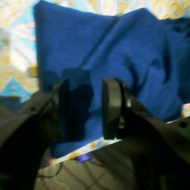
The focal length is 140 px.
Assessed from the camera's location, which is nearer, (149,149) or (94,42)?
(149,149)

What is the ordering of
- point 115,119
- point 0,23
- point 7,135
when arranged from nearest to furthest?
point 7,135 < point 115,119 < point 0,23

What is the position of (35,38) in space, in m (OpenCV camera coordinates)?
(-0.064, -0.060, 0.153)

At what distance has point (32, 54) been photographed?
0.153 metres

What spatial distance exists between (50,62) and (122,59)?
83mm

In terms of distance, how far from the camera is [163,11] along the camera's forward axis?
24.7 centimetres

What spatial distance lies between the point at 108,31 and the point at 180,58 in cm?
14.9

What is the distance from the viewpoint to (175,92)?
0.211 m

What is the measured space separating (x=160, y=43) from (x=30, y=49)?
172 millimetres

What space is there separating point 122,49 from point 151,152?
128 mm

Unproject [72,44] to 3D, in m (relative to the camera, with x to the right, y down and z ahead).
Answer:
(-0.024, -0.053, 0.150)

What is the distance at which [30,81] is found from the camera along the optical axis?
155 mm

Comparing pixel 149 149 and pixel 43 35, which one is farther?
pixel 43 35

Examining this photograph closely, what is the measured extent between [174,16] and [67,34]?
0.221m

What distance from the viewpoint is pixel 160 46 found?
206 millimetres

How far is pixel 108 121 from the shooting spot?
9.1 cm

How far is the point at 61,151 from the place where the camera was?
0.518 feet

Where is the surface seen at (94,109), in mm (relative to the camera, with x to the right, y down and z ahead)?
(-1, 17, 167)

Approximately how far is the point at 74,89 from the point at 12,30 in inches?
3.33

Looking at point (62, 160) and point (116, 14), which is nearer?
point (62, 160)

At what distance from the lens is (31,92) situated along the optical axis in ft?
0.513

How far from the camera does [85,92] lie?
0.158m

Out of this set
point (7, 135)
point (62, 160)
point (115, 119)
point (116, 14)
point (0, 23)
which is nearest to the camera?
point (7, 135)
